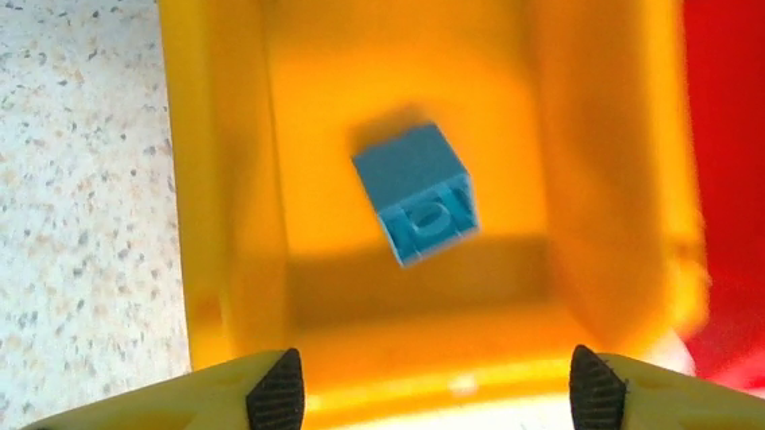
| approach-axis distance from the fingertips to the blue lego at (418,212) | 3 in. |
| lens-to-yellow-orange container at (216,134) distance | 4 in. |
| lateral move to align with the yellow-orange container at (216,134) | Left: 2 in. |
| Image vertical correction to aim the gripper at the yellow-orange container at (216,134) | Up. |
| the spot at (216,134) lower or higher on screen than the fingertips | Higher. |
